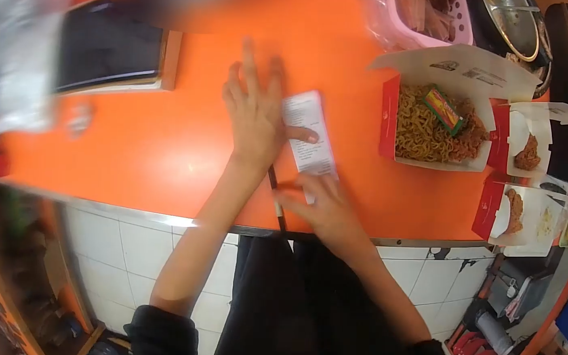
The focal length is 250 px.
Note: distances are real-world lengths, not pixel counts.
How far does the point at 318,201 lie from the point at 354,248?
0.080 metres

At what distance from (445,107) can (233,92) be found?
29.9 centimetres

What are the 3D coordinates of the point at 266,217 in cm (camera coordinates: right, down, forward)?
(-2.7, 6.1, 37.5)

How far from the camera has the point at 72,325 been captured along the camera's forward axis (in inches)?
46.26

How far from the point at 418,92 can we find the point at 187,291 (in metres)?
0.423

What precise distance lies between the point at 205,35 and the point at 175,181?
236 millimetres

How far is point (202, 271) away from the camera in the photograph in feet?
0.928

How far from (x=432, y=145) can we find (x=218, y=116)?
0.322m

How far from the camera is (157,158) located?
14.07 inches

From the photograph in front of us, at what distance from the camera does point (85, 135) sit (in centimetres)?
33.4

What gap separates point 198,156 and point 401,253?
1.421 m

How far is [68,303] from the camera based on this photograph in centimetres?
117.2

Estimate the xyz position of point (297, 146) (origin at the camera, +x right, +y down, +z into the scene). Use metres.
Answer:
(0.019, -0.045, 0.356)

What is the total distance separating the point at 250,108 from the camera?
29.0 centimetres

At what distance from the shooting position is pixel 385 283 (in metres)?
0.308

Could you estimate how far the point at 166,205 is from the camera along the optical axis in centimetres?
37.7

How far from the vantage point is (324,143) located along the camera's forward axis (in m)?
0.357

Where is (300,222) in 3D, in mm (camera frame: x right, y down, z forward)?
(26, 70, 380)
